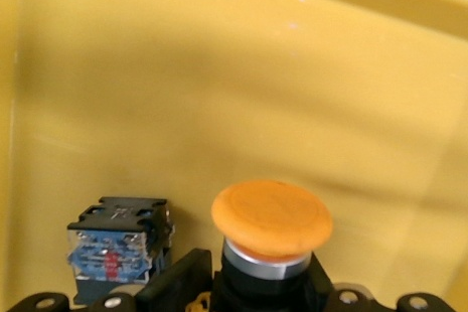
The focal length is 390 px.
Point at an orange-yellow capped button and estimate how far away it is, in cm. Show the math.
Position in the image: (272, 226)
Edge pixels: (212, 209), (331, 233)
Apparent size = sqrt((331 - 212)^2 + (233 - 209)^2) = 121 px
Physical size: about 3.8 cm
Distance = focal length * physical size / apparent size = 390 * 3.8 / 121 = 12.2 cm
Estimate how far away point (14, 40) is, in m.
0.161
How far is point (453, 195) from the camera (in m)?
0.172
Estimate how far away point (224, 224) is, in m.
0.116
